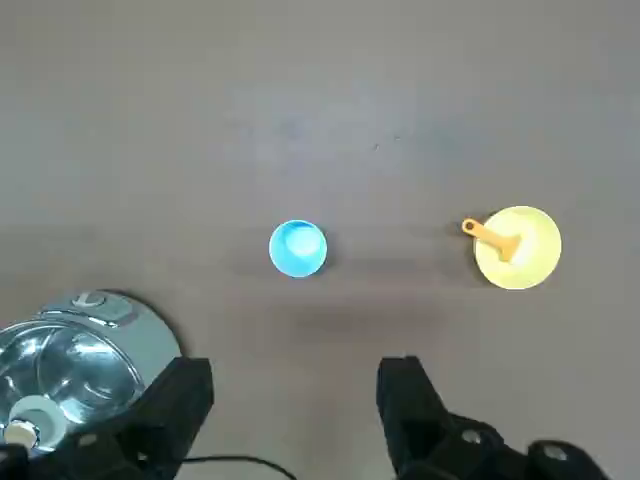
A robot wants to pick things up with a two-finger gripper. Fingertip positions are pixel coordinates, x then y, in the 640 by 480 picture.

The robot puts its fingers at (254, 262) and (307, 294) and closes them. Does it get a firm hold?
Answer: No

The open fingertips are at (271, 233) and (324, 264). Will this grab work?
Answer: Yes

